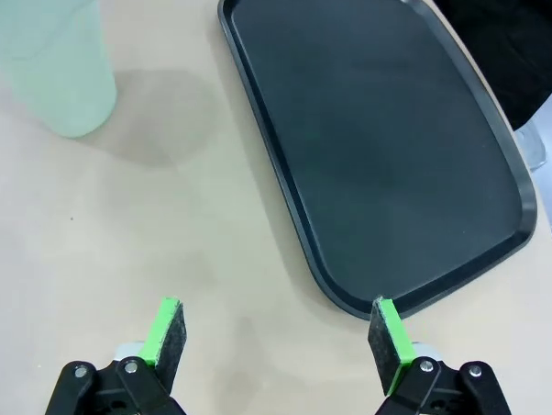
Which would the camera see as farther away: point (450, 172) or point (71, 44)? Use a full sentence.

When point (450, 172) and point (71, 44) are compared by camera distance, the farther is point (450, 172).

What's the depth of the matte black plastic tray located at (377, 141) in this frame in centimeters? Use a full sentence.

The matte black plastic tray located at (377, 141) appears at a camera distance of 27.0 centimetres.

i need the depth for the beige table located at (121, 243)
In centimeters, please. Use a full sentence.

The range from the camera to the beige table located at (121, 243) is 21.4 centimetres.

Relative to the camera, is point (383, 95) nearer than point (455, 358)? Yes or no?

no

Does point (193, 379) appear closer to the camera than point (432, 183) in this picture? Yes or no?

yes

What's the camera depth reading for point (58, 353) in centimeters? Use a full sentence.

Point (58, 353) has a depth from the camera of 18.3 centimetres.

